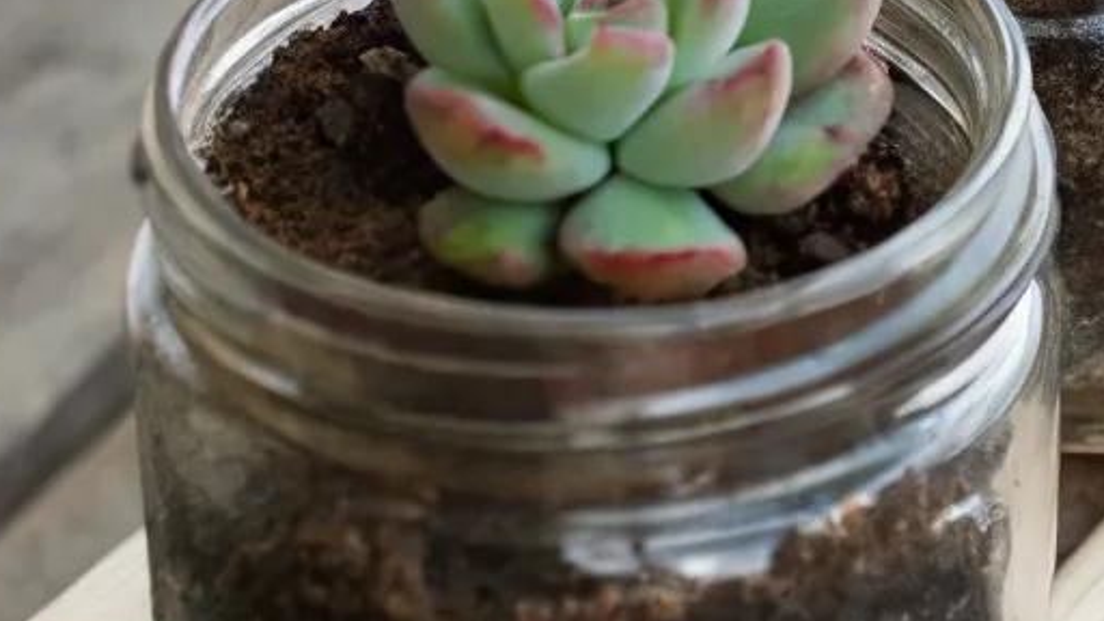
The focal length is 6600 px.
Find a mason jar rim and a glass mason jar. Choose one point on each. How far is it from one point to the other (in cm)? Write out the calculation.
Mason jar rim: pixel (613, 324), depth ≈ 56.6 cm
Glass mason jar: pixel (606, 535), depth ≈ 57.4 cm
Offset in the image plane ≈ 1.9 cm
Depth offset = 57.4 − 56.6 = 0.8 cm
Total distance = √(offset in the image plane² + depth offset²) = √(1.9² + 0.8²) = 2.1 cm
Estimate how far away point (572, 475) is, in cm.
57.2
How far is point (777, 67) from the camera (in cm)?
57.2
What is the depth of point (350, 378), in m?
0.574
